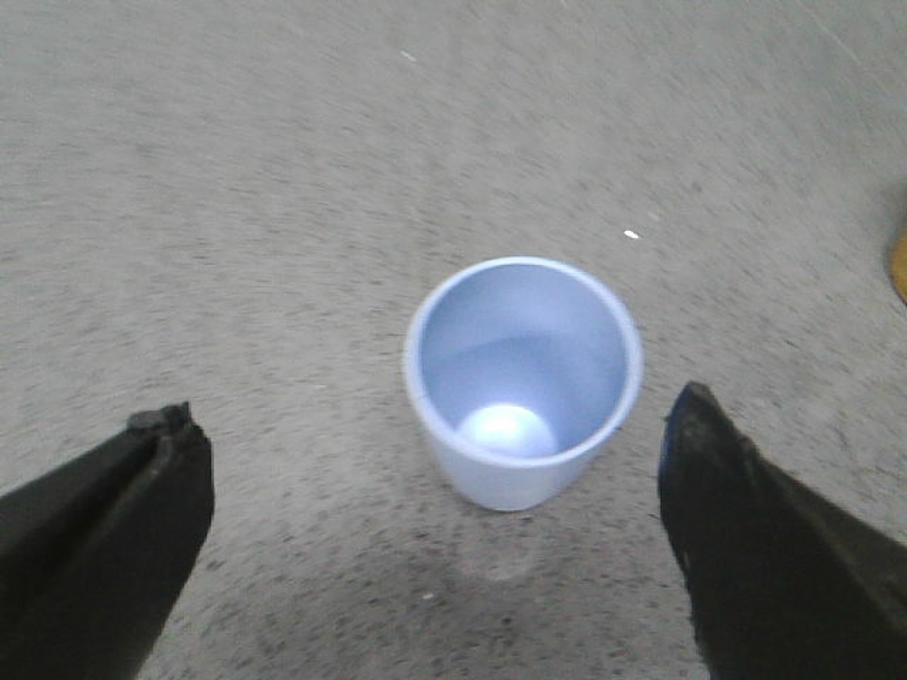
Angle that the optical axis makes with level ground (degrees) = 62
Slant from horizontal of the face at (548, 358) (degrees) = 83
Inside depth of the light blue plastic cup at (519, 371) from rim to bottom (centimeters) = 9.9
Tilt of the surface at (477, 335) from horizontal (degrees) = 83
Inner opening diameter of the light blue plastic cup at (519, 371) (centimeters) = 7.2
